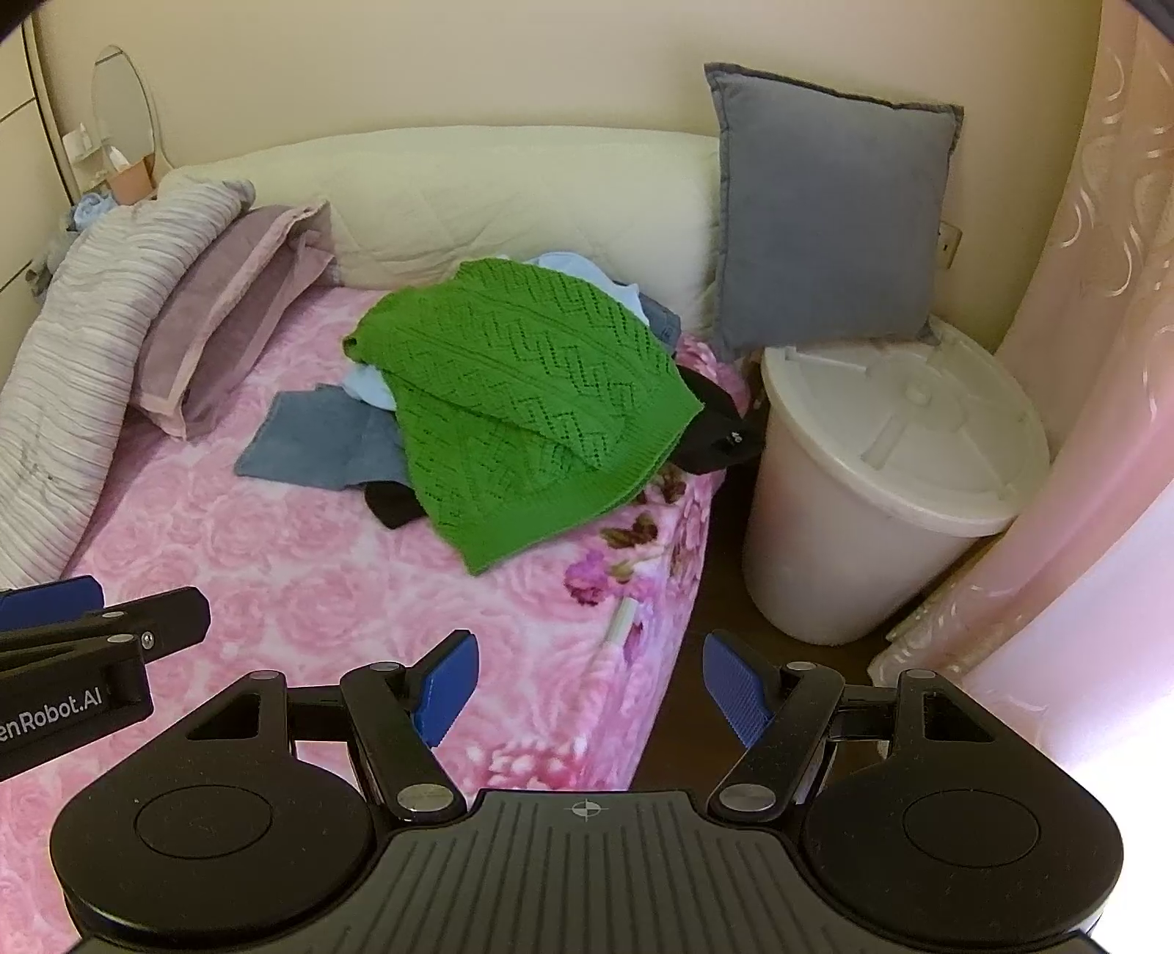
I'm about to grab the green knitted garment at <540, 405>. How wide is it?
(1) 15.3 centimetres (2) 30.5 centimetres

(2)

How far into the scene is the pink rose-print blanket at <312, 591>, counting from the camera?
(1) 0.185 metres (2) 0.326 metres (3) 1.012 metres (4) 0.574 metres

(4)

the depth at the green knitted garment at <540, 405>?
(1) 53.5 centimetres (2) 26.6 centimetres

(1)

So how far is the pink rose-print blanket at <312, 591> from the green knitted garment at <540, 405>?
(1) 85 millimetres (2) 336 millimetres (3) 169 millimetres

(2)

